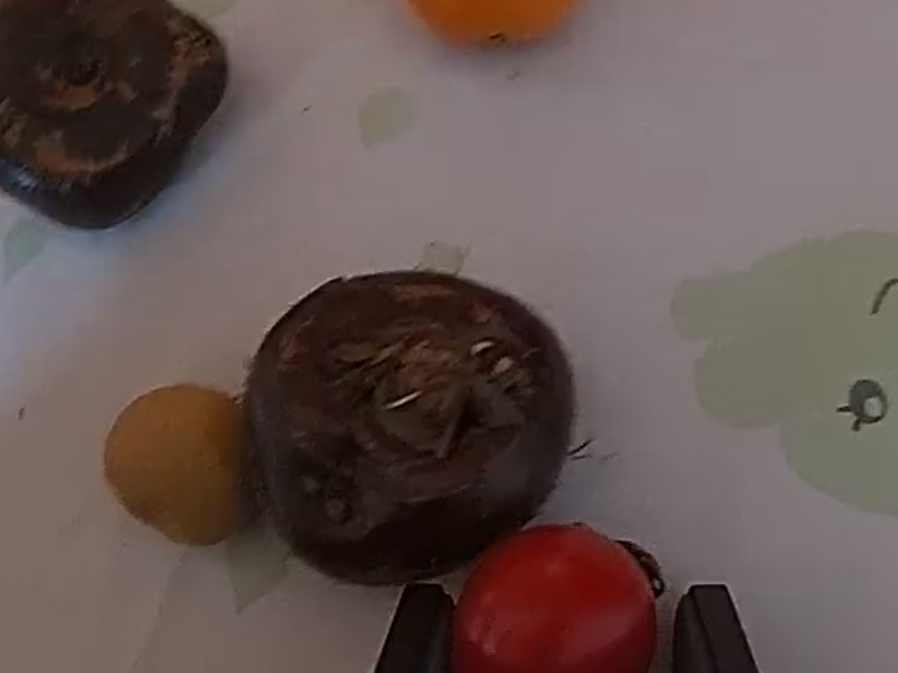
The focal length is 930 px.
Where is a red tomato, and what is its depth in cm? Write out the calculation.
Pixel: (553, 642)
Edges: (454, 633), (656, 633)
Apparent span = 656 - 454 = 202 px
Real span: about 2.5 cm
Depth = focal length * real span / apparent span = 930 * 2.5 / 202 = 11.5 cm
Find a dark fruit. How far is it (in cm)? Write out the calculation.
Pixel: (412, 404)
Edges: (248, 438), (573, 414)
Apparent span = sqrt((573 - 248)^2 + (438 - 414)^2) = 326 px
Real span: about 4.4 cm
Depth = focal length * real span / apparent span = 930 * 4.4 / 326 = 12.6 cm
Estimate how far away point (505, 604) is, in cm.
10.8
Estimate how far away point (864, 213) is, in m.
0.143
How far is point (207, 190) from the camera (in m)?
0.158
